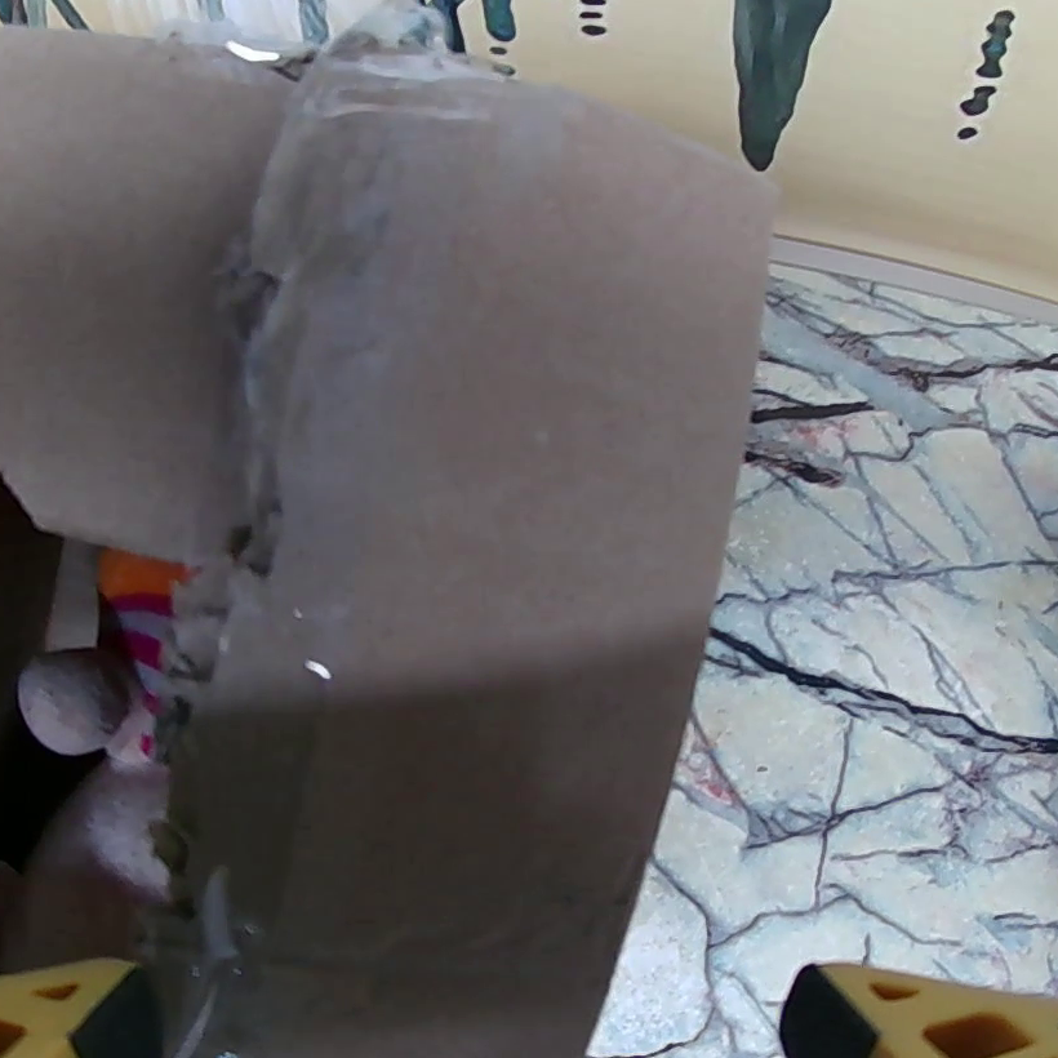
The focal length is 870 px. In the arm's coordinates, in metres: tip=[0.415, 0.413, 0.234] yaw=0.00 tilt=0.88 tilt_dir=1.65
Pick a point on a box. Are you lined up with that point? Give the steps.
Box: at (438, 725)
Where the gripper would land if lowered vertically: (506, 931)
Error right in the image ≈ -0.007 m
Error up in the image ≈ 0.025 m
Image right, in the arm's axes = (cos(yaw), sin(yaw)) = (cos(0.00), sin(0.00)) = (1.000, 0.000)
Image up, in the arm's axes = (-sin(yaw), cos(yaw)) = (0.000, 1.000)
Move = error right × image right + error up × image up = -0.007 × (1.000, 0.000) + 0.025 × (0.000, 1.000) = (-0.007, 0.025) m
Target = tip + move = (0.415, 0.413) + (-0.007, 0.025) = (0.408, 0.438) m
Distance to move = √((-0.007)² + 0.025²) = 0.026 m
Lined up (within 0.02 m)? 0.026 ≥ 0.02, so no
